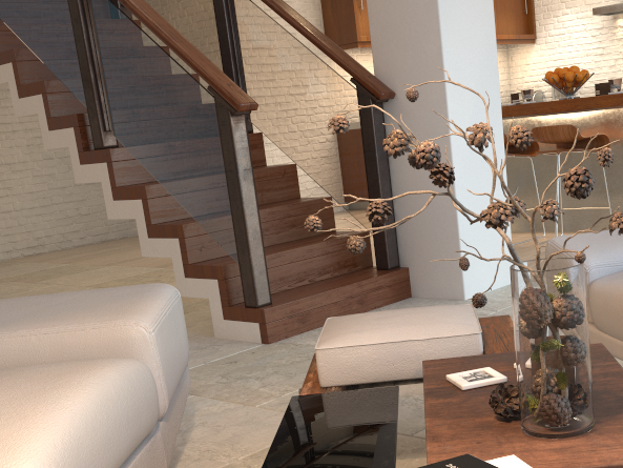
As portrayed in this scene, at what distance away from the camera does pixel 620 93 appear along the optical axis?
6035 millimetres

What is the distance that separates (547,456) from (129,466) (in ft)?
3.81

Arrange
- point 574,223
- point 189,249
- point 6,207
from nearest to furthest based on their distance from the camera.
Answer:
point 189,249 → point 574,223 → point 6,207

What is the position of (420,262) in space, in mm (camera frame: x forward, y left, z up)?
(4691, -562, -147)

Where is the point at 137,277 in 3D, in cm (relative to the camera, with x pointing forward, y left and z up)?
(681, 126, -32)

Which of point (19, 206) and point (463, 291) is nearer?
point (463, 291)

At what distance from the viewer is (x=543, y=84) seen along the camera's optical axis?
38.8 feet

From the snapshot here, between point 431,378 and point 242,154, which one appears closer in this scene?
point 431,378

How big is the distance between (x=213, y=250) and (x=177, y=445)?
176 centimetres

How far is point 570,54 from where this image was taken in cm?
1149

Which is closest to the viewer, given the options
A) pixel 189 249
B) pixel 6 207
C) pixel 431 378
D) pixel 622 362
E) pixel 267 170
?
pixel 431 378

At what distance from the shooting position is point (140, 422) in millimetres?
2206

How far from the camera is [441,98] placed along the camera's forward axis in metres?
4.43

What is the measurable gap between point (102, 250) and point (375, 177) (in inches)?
191

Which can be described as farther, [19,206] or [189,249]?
[19,206]

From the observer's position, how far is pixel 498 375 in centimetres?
177

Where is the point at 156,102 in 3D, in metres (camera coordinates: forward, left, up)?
(4.45, 0.72, 0.60)

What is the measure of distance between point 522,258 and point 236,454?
3.30 metres

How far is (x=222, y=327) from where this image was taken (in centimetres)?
432

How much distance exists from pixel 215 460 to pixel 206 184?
1.85 metres

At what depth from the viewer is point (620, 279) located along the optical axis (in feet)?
8.09

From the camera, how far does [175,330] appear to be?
2.61 metres

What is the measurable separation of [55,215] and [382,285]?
565 cm
